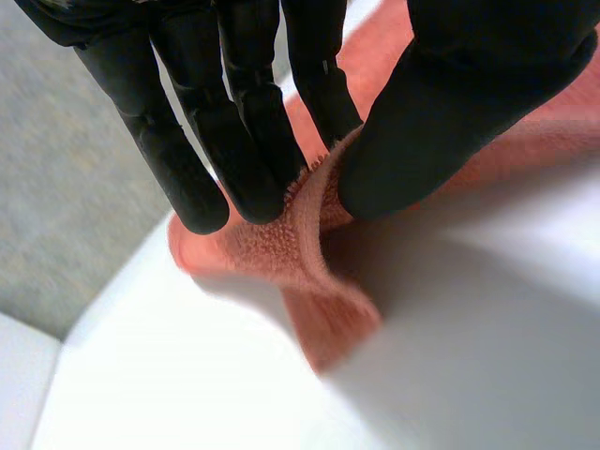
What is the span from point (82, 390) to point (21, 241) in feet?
0.980

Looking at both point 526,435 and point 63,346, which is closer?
point 526,435

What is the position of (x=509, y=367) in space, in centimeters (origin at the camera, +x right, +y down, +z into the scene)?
(7.3, 4.9, 12.7)

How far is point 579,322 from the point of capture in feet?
0.403

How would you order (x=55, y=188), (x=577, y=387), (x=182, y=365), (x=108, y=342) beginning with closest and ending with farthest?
1. (x=577, y=387)
2. (x=182, y=365)
3. (x=108, y=342)
4. (x=55, y=188)

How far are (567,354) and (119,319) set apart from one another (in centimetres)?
45.5

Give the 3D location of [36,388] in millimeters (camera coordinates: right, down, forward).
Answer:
(-339, 206, 468)

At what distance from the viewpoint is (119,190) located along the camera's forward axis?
59.3 cm

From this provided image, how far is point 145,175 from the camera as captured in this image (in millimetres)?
604

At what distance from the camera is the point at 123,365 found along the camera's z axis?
0.348 metres

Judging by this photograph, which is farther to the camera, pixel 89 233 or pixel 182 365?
pixel 89 233

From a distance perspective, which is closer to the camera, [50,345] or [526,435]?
[526,435]

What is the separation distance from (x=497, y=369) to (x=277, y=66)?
0.632m

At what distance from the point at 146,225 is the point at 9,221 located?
7.44 inches

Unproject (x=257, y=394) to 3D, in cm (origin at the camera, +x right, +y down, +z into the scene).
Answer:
(-2.4, 9.0, 19.8)

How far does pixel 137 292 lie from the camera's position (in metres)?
0.461

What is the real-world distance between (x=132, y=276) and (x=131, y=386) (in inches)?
9.85

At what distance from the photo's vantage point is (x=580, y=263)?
0.133 metres

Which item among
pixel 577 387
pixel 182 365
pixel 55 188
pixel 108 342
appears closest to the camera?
pixel 577 387

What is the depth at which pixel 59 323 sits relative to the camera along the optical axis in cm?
60.1

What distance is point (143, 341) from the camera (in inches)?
13.65

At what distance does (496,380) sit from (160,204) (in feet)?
1.938

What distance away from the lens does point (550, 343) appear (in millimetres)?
124
